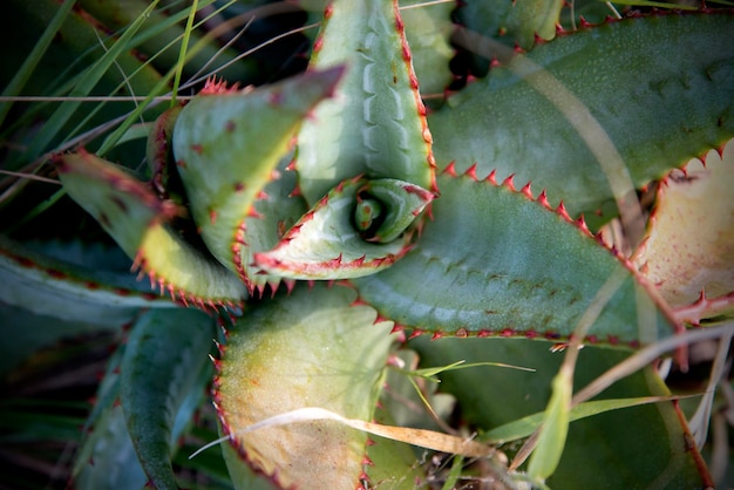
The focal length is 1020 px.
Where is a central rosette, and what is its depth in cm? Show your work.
Location: (348, 231)
Opposite edges: (262, 269), (430, 194)
Size in pixels = sqrt((430 - 262)**2 + (269 - 194)**2) = 184 px
True size ~ 10.0 cm
Depth = focal length * true size / size in pixels = 1020 * 10.0 / 184 = 55.4 cm
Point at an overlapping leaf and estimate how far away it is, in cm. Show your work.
Location: (505, 272)
Opposite edges: (355, 281), (670, 326)
Size in pixels = sqrt((670 - 355)**2 + (326 - 281)**2) = 318 px
True size ~ 17.0 cm
Depth = focal length * true size / size in pixels = 1020 * 17.0 / 318 = 54.5 cm
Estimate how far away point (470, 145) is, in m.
0.607
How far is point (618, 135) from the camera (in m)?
0.592
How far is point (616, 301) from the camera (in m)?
0.488
